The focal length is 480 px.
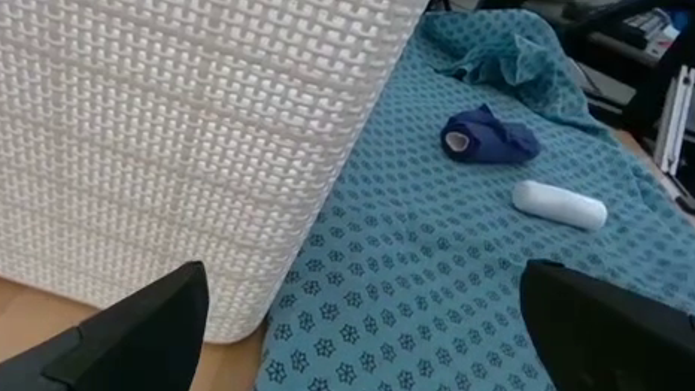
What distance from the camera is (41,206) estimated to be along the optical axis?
0.563 ft

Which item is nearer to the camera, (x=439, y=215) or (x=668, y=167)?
(x=439, y=215)

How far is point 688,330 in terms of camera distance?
0.07 metres

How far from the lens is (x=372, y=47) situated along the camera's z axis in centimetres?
12.7

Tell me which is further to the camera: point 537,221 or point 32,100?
point 537,221

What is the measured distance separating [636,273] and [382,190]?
0.21 meters

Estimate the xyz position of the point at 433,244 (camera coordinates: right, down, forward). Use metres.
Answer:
(0.057, 0.032, 0.328)

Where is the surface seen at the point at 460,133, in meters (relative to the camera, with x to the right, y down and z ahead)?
(0.102, -0.056, 0.446)

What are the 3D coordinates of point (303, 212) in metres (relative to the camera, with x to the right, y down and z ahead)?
(-0.015, 0.006, 0.166)

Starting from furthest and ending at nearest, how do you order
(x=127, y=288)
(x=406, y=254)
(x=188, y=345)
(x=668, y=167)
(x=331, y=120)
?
1. (x=668, y=167)
2. (x=406, y=254)
3. (x=127, y=288)
4. (x=331, y=120)
5. (x=188, y=345)

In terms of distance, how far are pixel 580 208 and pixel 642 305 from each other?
36.4 centimetres

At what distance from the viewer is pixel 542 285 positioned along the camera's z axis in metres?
0.10

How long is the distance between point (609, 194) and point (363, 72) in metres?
0.45

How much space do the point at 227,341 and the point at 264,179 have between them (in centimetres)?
9.5

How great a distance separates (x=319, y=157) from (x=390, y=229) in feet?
0.58

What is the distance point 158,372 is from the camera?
0.259 ft

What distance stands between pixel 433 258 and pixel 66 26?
0.805 feet

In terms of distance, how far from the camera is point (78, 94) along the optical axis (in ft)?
0.46

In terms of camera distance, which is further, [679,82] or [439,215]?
[679,82]

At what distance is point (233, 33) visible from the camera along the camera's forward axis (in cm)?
12.5

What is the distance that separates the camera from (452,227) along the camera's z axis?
1.157 feet

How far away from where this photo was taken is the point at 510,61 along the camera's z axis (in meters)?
0.61

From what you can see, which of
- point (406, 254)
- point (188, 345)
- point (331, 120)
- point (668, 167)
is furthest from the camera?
point (668, 167)
